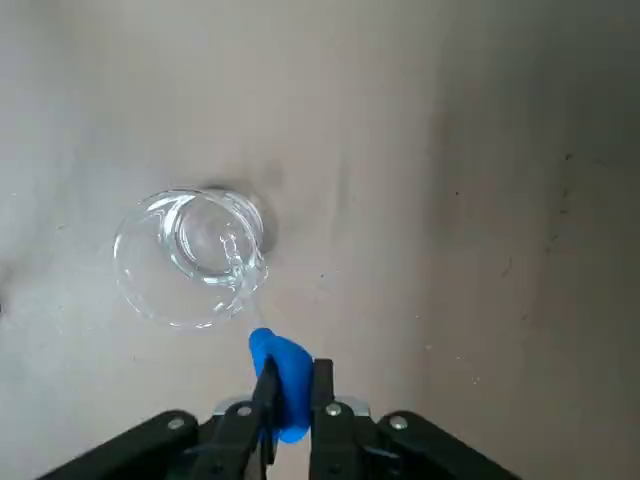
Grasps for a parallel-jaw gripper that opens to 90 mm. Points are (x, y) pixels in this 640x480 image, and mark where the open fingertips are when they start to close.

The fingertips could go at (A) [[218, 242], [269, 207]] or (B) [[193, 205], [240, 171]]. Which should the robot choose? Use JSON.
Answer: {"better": "A", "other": "slips"}

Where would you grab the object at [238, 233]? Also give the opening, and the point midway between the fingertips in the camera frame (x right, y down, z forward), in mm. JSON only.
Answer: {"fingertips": [[217, 237], [264, 205]], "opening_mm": 53, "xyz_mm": [-75, -19, 361]}

